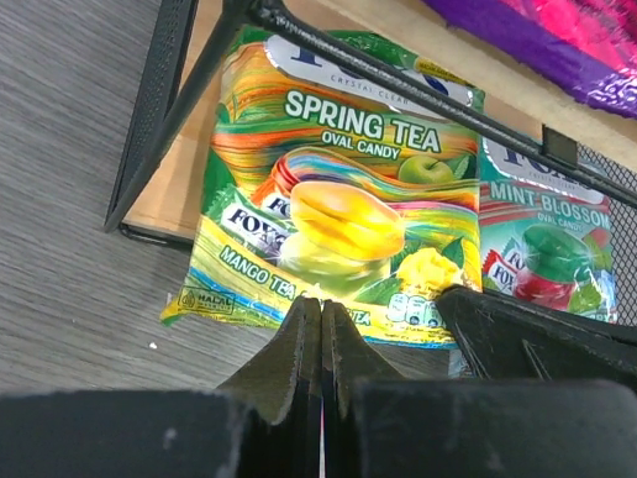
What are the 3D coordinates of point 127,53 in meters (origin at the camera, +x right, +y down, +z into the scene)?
(-0.085, -0.082, 0.219)

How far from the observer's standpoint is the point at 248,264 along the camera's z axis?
0.186 metres

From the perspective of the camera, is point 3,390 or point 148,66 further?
point 148,66

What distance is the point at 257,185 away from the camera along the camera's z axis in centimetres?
19.1

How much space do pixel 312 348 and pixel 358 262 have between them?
0.095 metres

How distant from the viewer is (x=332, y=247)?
19.2 cm

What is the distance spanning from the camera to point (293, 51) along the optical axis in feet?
0.686

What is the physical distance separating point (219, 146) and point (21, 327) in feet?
0.331

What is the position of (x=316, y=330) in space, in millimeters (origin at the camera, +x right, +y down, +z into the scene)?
(0, 22, 115)

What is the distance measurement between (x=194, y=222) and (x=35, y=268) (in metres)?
0.062

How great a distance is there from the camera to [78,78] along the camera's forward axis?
0.207 meters

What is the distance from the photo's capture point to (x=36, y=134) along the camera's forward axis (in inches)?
7.70

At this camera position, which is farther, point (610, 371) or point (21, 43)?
point (21, 43)

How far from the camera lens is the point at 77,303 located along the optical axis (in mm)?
192

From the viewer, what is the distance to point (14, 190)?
189 millimetres

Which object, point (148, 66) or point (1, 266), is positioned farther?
point (148, 66)

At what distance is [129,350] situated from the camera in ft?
0.649

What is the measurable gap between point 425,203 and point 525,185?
9.2 cm

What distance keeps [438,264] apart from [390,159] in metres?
0.049

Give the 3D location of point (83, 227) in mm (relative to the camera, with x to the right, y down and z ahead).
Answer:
(-95, -4, 198)

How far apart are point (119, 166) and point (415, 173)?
0.125m
